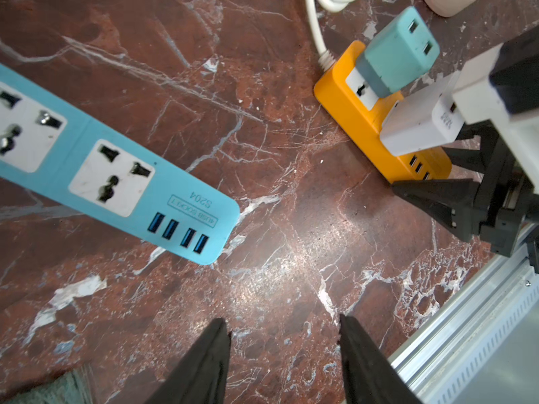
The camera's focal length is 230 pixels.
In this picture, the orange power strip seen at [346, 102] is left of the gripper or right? right
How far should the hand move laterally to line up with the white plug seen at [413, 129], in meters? 0.099 meters right
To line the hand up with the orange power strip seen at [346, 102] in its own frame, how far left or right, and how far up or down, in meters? 0.055 meters right; 0.071 meters up
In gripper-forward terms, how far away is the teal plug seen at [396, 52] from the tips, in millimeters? roughly 129 millimeters
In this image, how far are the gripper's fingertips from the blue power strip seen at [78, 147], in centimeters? roughly 14.6 centimeters
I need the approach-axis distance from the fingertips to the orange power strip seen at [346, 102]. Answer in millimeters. roughly 149 millimeters
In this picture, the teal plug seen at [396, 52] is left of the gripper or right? right
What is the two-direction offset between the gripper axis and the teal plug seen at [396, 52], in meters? 0.082 meters right; 0.105 meters up
